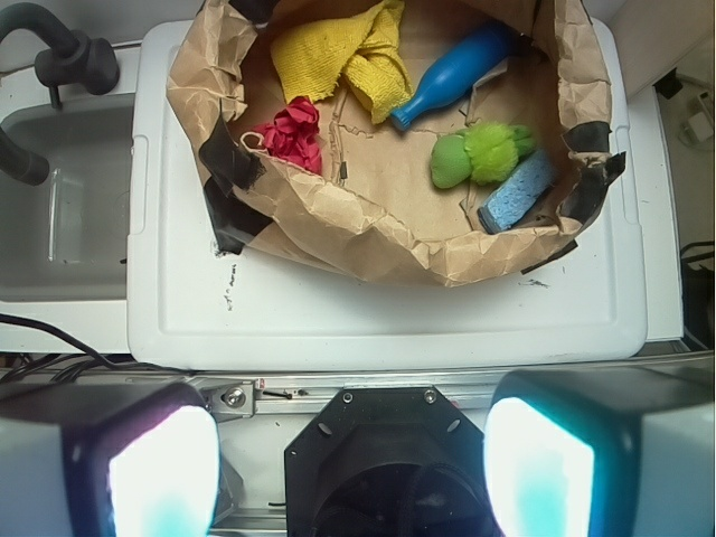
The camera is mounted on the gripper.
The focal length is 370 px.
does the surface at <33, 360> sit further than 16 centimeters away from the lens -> Yep.
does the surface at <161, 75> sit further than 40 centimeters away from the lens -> Nope.
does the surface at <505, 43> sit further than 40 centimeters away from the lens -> Nope.
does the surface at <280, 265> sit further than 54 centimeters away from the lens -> Nope.
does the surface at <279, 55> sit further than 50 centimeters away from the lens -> Nope.
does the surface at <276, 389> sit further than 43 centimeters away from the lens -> Nope.
